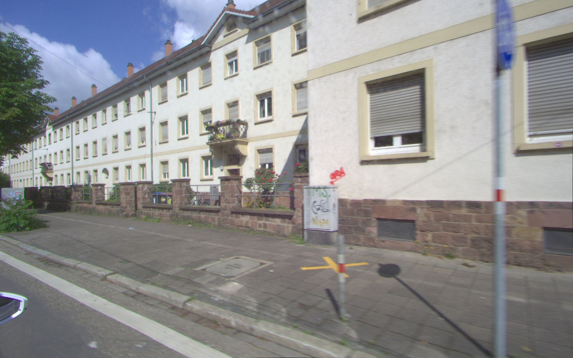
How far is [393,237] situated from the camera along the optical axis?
19.9 ft

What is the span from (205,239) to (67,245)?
367cm

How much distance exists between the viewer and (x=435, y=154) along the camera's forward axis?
5.48 metres

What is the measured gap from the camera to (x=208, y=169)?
64.8 ft

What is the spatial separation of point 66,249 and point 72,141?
37527 mm

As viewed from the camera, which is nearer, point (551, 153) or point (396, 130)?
point (551, 153)

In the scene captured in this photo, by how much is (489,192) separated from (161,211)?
10.9 m

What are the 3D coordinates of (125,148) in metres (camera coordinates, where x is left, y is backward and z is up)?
(15.20, -27.52, 3.27)

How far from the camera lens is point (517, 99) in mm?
4741

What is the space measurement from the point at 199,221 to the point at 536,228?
8.78 meters

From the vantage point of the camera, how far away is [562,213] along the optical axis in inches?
173

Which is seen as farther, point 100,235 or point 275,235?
point 100,235

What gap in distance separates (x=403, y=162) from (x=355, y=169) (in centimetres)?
102

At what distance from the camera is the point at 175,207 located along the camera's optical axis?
36.2 feet

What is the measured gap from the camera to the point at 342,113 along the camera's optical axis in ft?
22.0

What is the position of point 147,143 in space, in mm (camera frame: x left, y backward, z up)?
(11797, -24812, 3323)

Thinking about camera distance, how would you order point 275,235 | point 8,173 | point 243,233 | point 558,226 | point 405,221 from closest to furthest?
1. point 558,226
2. point 405,221
3. point 275,235
4. point 243,233
5. point 8,173

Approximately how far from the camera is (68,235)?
9144mm

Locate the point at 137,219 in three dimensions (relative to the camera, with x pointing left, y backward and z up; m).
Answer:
(6.52, -12.78, -1.46)

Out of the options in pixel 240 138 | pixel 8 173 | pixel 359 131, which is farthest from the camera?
pixel 8 173

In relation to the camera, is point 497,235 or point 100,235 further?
point 100,235

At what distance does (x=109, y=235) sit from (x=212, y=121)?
11.7 metres

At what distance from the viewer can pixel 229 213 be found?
914cm
